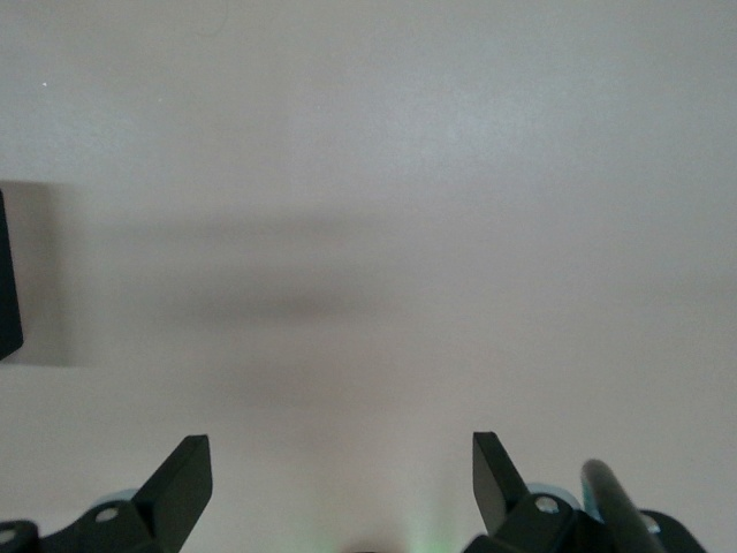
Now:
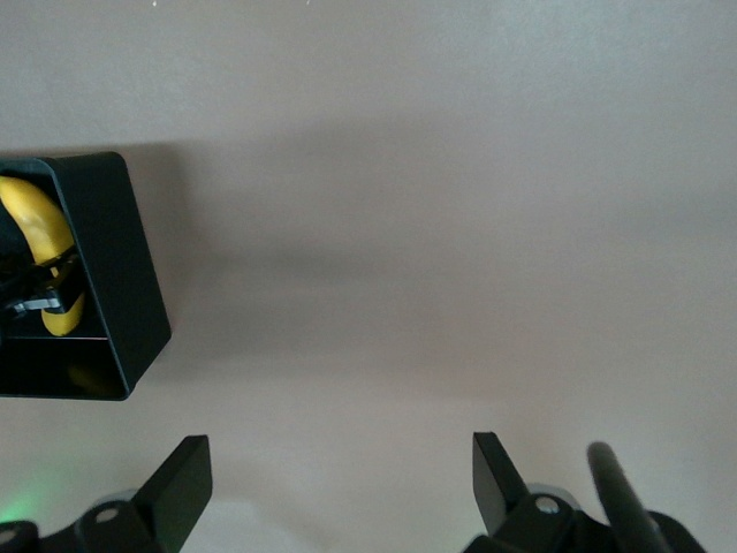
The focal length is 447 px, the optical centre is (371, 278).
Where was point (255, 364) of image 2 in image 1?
[97, 374]
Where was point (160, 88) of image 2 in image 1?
[41, 142]
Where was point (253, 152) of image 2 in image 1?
[111, 198]
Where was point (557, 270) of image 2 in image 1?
[337, 305]
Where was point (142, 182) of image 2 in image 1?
[15, 211]
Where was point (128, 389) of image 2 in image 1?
out of view
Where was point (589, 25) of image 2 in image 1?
[346, 138]
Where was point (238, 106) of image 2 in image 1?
[102, 163]
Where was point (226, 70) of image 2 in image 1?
[95, 137]
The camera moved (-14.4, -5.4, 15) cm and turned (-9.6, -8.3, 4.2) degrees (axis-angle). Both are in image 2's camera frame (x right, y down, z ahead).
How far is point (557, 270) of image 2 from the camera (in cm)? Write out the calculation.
In image 1: (337, 305)
Lens distortion: small
Without the rotation = (337, 305) rotated by (9.6, 8.3, -4.2) degrees = (401, 230)
Parallax in x = 401 - 557 = -156 px
Pixels from centre = 401 - 371 = 30 px
Depth = (focal length * move right - pixels from centre * move ahead) / parallax = (447 * (-14.4) - 30 * 15) / (-156) = (-6436.8 - 450) / (-156) = -6886.8 / (-156) = 44.1 cm
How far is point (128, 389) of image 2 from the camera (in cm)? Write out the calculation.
In image 1: out of view, so can't triangulate
Depth by eye ≈ 42.8 cm
